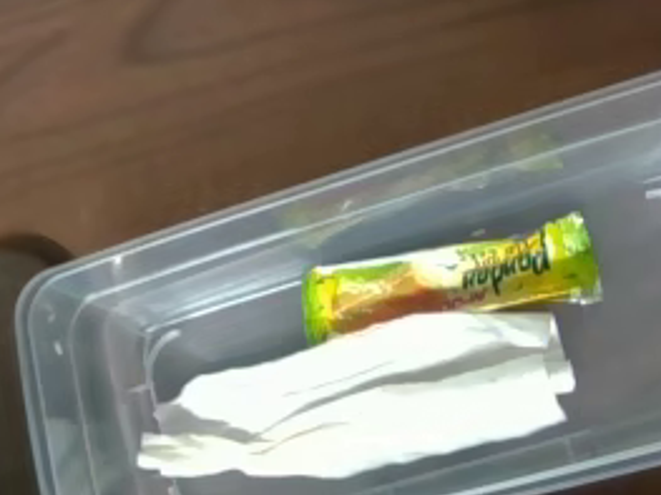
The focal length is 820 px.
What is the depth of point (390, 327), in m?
0.363
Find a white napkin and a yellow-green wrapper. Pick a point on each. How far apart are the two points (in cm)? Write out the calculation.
White napkin: at (355, 408), depth: about 36.8 cm
Yellow-green wrapper: at (448, 280), depth: about 36.8 cm
Gap across the image: about 7.1 cm
Depth gap = 36.8 - 36.8 = 0.0 cm
Total distance = sqrt(gap across the image^2 + depth gap^2) = sqrt(7.1^2 + 0.0^2) = 7.1 cm
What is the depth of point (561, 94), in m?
0.398
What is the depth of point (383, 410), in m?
0.364
